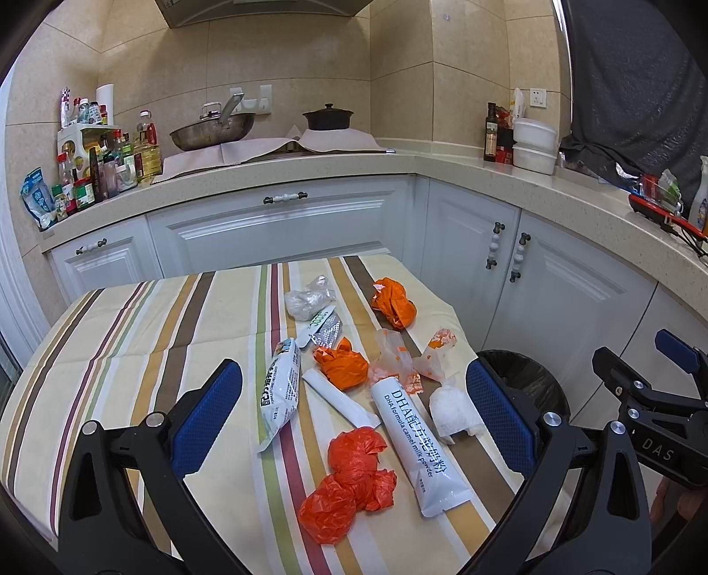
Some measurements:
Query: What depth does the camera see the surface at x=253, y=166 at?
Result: 60.5 centimeters
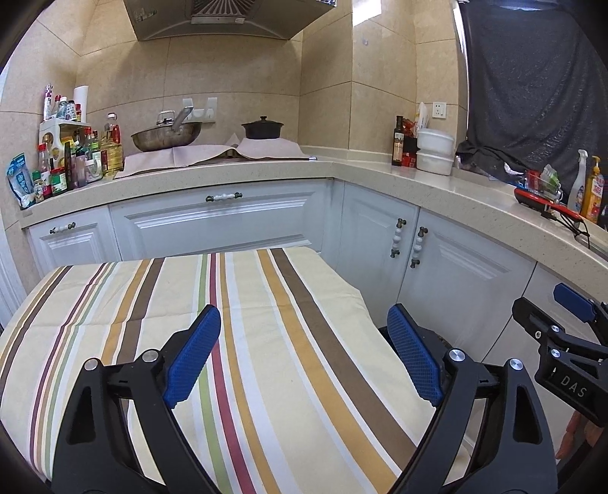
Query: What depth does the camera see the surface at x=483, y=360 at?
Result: 41.5 centimeters
